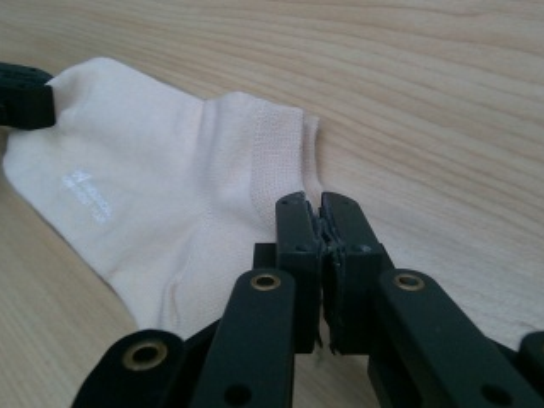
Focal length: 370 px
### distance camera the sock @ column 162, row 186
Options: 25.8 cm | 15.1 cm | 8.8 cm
15.1 cm

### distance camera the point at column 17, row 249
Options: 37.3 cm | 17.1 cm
17.1 cm

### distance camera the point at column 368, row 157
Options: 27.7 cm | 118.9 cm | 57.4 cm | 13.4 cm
13.4 cm

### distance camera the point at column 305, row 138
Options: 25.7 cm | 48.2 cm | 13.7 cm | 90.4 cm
13.7 cm

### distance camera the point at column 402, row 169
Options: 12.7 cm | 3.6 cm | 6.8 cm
12.7 cm

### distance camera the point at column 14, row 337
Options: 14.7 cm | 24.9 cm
14.7 cm

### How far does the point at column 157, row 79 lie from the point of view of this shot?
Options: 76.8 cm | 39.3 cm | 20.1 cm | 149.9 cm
20.1 cm

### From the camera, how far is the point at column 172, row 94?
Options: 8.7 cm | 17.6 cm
17.6 cm

